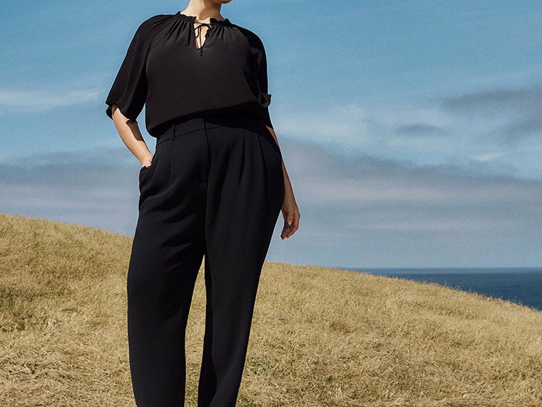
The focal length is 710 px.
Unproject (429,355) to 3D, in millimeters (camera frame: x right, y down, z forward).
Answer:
(2082, 2017, 9659)

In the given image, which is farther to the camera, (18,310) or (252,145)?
(18,310)

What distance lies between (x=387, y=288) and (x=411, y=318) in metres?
3.73

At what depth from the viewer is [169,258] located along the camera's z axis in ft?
12.5

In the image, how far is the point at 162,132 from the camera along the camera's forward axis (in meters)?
3.98

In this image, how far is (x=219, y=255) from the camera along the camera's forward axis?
3.93 metres

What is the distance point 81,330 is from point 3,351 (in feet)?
4.20

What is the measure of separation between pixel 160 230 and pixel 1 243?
10683 mm

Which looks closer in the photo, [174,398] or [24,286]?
[174,398]

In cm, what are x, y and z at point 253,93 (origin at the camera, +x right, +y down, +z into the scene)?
(-10, -63, 402)

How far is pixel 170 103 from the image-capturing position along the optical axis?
3898 mm

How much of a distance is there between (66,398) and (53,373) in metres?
0.73

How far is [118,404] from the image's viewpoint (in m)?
6.90

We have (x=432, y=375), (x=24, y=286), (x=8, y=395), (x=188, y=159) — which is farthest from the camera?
(x=24, y=286)

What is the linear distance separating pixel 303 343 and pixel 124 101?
6.06m

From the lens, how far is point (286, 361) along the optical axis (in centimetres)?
866

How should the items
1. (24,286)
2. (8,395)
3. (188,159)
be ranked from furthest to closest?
(24,286)
(8,395)
(188,159)

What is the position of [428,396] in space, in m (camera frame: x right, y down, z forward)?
(1.71, 2.12, 8.02)

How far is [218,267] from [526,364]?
23.9 feet

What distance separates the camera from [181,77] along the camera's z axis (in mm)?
3903

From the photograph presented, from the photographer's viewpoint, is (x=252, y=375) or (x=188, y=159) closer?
(x=188, y=159)

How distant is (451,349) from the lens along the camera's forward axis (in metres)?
10.3

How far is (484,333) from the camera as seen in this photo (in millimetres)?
11668
